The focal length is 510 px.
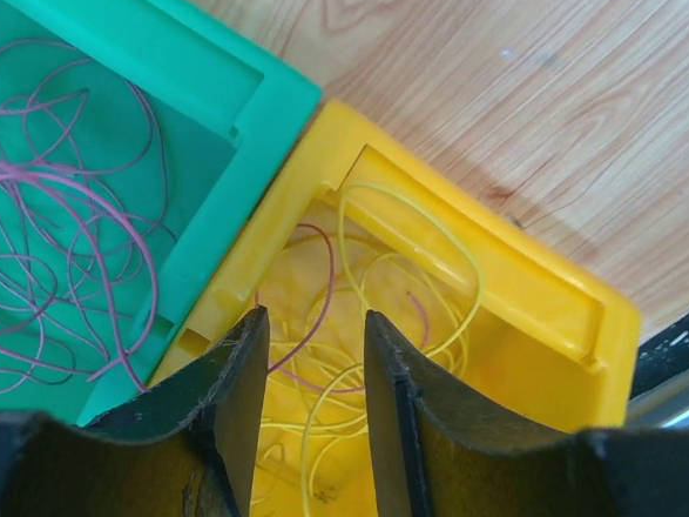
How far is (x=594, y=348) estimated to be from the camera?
15.7 centimetres

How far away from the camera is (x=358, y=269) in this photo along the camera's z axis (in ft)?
0.652

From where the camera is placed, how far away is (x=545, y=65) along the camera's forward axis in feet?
0.524

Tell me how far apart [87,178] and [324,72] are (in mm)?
99

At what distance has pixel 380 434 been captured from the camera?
3.74 inches

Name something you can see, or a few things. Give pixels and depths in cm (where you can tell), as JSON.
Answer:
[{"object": "adjoining yellow plastic bin", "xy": [518, 277], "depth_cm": 15.4}, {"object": "green plastic bin", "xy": [201, 66], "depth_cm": 13.1}, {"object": "stray reddish strand", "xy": [331, 280]}]

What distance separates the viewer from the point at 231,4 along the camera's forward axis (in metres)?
0.158

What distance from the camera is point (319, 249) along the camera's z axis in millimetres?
197

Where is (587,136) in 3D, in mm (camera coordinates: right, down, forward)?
(79, -40, 169)

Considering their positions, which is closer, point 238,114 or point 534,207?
point 238,114

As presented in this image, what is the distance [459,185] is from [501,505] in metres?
0.146

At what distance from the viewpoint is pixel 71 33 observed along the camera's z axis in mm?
124

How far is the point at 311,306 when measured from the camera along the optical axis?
209 mm

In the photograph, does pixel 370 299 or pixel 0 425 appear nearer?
pixel 0 425

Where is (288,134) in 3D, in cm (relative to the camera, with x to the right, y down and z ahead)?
(-1.5, -3.3, 13.3)

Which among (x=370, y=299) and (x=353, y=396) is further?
(x=353, y=396)

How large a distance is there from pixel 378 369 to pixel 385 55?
0.105m

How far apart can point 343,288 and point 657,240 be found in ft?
0.376
